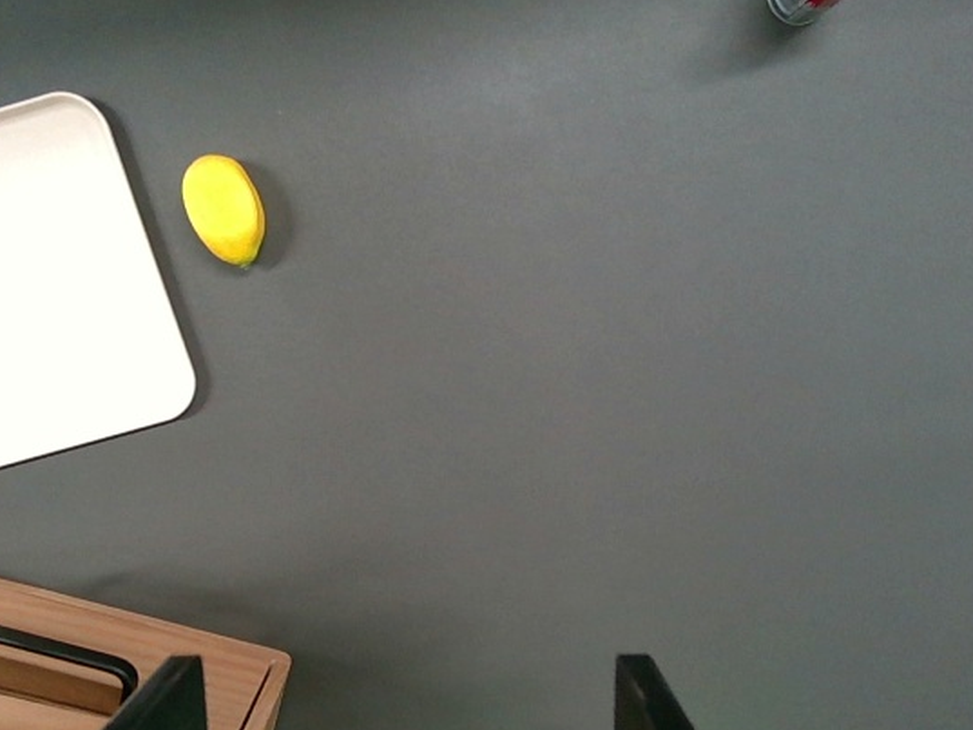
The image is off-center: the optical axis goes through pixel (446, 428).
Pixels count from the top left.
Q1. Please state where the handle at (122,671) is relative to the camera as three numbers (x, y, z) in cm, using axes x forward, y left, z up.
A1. [51.9, 24.3, -18.2]

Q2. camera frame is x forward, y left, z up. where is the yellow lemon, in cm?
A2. [51.9, 17.0, 17.6]

